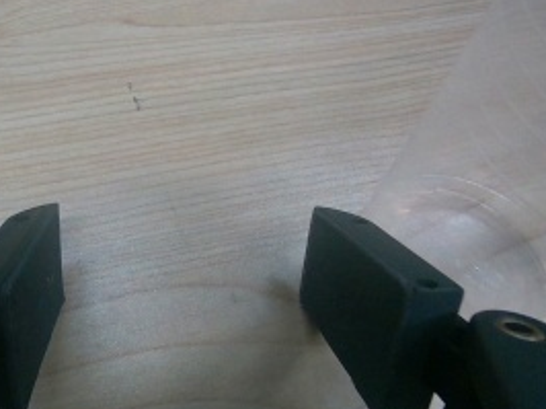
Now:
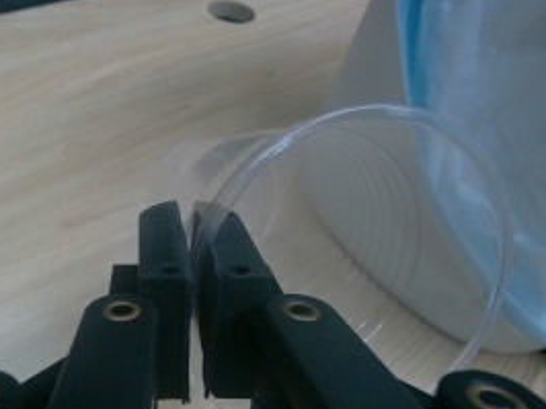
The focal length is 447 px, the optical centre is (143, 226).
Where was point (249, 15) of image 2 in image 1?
out of view
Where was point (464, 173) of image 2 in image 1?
out of view
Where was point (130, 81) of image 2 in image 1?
out of view
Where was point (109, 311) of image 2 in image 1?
on the gripper
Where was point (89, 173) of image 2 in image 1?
out of view
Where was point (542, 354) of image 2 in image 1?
out of view
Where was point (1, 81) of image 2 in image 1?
out of view
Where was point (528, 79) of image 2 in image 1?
out of view
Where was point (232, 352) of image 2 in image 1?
on the gripper
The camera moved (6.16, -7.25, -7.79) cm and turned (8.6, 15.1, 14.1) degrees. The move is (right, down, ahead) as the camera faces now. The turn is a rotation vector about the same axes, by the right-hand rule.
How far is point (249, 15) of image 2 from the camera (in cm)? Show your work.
Same point in image 1: out of view, so can't triangulate
Depth by eye ≈ 45.6 cm
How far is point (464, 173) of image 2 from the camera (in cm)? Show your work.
Same point in image 1: out of view, so can't triangulate
Depth by eye ≈ 18.4 cm
